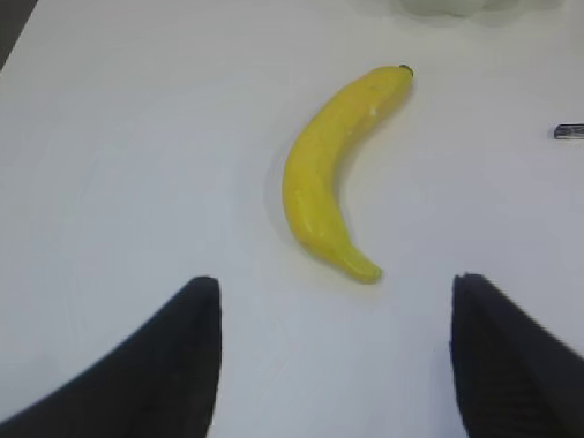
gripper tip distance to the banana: 28.0 cm.
